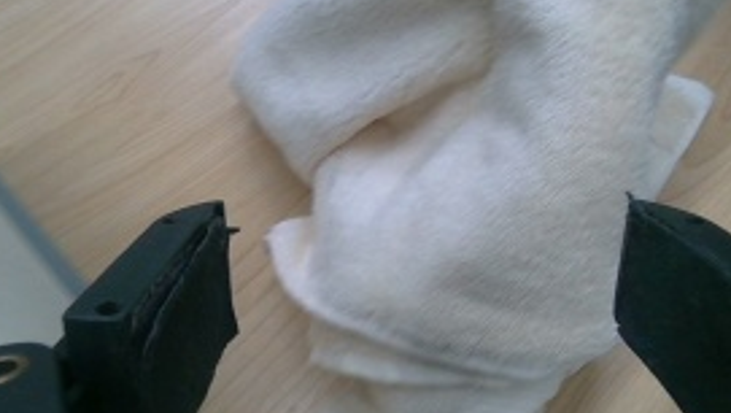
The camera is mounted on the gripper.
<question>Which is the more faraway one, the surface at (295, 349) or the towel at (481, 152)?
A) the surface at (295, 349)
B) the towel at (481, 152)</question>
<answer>A) the surface at (295, 349)</answer>
